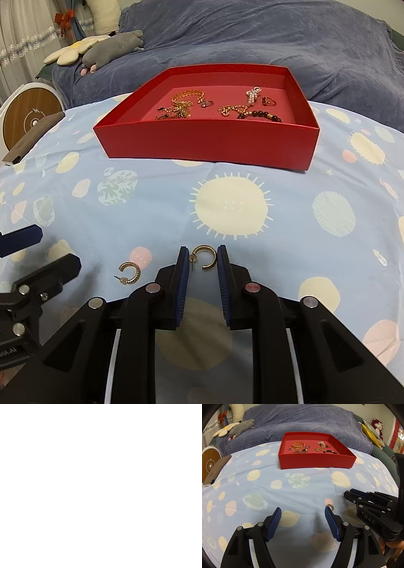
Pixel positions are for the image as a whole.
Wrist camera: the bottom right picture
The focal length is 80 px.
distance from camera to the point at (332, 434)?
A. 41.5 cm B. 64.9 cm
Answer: B.
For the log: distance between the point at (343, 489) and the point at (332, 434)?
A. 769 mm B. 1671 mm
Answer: A.
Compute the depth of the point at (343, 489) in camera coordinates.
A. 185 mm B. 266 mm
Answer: A.
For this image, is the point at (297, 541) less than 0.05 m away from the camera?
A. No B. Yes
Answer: A.
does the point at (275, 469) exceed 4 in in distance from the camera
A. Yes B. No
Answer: A.
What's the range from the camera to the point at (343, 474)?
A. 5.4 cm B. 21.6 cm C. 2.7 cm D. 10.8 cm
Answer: B.
